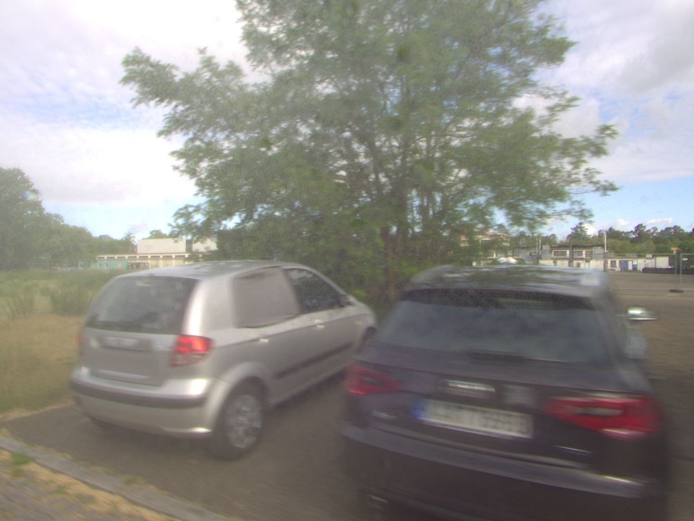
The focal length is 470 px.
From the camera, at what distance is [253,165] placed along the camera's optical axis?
290 inches

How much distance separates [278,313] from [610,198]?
12.0 metres

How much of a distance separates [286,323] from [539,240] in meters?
7.11

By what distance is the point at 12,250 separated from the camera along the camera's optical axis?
1949 inches

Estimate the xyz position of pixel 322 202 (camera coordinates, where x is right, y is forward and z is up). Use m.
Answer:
(-0.40, 7.28, 0.86)

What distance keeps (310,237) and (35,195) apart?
53.5 metres

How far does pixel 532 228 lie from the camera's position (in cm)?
981

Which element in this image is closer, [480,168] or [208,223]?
[480,168]

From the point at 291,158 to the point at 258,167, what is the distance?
1.02 m

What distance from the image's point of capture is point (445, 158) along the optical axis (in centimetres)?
878

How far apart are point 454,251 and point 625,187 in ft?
17.3

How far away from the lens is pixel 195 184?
35.8 feet

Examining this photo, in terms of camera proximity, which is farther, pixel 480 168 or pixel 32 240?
pixel 32 240

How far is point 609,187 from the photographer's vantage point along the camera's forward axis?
12.8 m

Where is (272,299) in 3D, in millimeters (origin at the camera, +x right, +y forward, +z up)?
(-683, 4196, -342)

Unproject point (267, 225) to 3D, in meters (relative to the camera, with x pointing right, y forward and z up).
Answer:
(-1.55, 8.94, 0.65)

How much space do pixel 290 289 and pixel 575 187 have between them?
12.1 metres

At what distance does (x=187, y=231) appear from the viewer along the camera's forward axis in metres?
9.41

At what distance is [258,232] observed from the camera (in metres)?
8.69

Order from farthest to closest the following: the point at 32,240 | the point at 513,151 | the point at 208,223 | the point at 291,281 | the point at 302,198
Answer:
1. the point at 32,240
2. the point at 208,223
3. the point at 513,151
4. the point at 302,198
5. the point at 291,281

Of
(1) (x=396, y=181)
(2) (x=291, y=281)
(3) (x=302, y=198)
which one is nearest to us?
(2) (x=291, y=281)

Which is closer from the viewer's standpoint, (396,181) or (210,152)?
(210,152)

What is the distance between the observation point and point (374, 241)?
7418 millimetres
